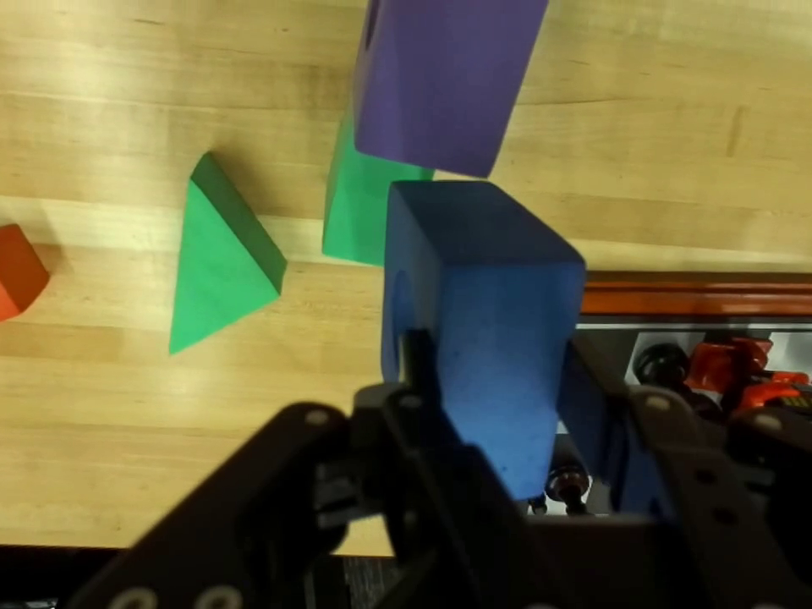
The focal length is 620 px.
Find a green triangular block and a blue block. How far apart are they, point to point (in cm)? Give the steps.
Green triangular block: at (233, 263), depth ≈ 30.0 cm
Blue block: at (485, 273), depth ≈ 14.5 cm
Offset in the image plane ≈ 9.8 cm
Depth offset = 30.0 - 14.5 = 15.5 cm
Straight-line distance = sqrt(offset in the image plane^2 + depth offset^2) = sqrt(9.8^2 + 15.5^2) = 18.3 cm
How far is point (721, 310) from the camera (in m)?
0.35
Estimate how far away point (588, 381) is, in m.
0.15
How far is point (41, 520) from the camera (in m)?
0.45
